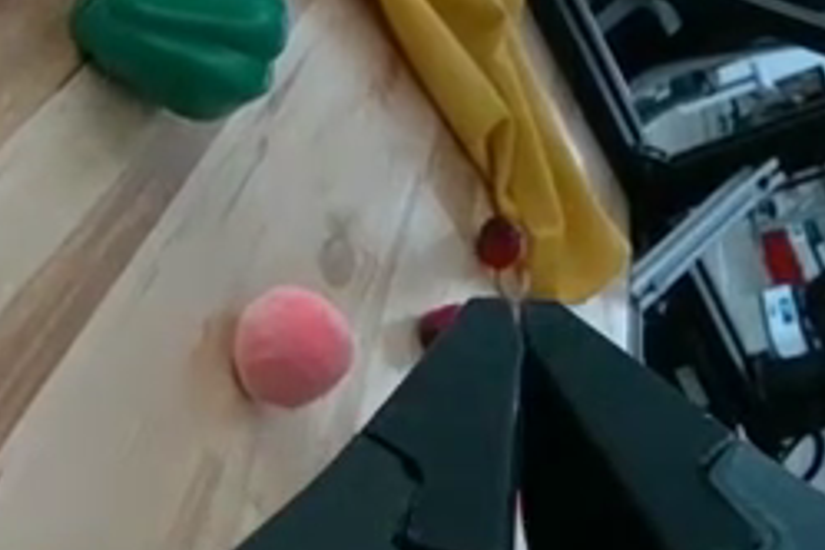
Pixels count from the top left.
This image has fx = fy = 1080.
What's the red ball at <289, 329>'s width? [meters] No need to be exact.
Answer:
0.03 m
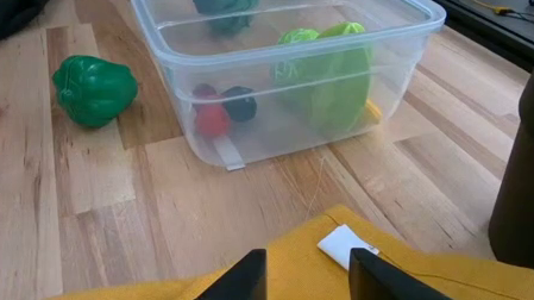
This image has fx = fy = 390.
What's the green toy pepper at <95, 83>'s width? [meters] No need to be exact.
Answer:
0.05 m
